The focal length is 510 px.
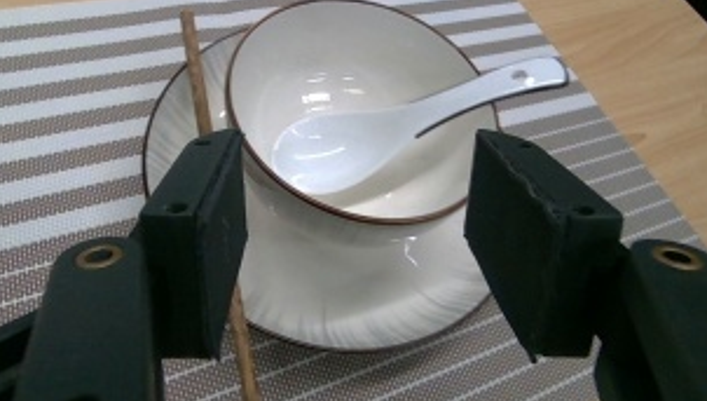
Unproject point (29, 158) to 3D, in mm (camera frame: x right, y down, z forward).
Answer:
(-156, -20, 234)

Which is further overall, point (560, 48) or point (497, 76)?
point (560, 48)

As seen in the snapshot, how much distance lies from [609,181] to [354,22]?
0.623 feet

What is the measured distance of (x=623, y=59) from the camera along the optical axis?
15.07 inches

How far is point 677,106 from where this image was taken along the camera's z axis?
37.0 centimetres

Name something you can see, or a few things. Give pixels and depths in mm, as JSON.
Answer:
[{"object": "white spoon", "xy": [392, 127], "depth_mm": 232}, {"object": "wooden chopstick", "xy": [197, 76], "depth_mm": 234}, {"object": "white saucer", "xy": [357, 289], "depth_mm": 236}, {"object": "white bowl", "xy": [310, 64], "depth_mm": 241}]

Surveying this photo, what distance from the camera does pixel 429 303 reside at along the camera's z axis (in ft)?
0.764

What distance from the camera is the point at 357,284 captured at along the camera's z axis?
237 mm

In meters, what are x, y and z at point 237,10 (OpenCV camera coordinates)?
(-0.073, -0.120, 0.312)

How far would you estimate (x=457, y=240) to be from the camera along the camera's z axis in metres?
0.258

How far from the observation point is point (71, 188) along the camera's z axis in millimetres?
233

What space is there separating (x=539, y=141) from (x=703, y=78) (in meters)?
0.177

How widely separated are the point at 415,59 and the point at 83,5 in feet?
0.654

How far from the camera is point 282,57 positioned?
0.231 meters

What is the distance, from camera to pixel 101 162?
0.795ft

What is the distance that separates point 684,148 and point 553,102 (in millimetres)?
95

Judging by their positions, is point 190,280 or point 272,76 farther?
point 272,76
